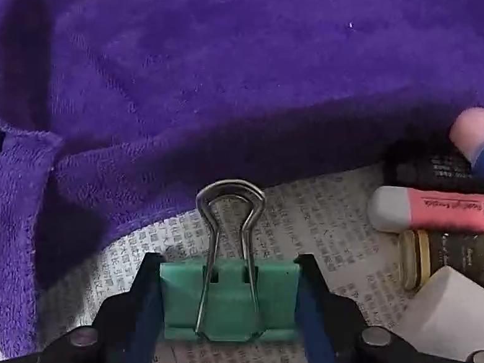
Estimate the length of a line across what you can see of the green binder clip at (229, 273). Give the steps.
True size: about 5.4 cm
Edges: (229, 179), (229, 341)
Size in pixels = 341 - 179 = 162 px
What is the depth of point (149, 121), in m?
0.157
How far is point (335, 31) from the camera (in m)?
0.201
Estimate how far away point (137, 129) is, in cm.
15.4
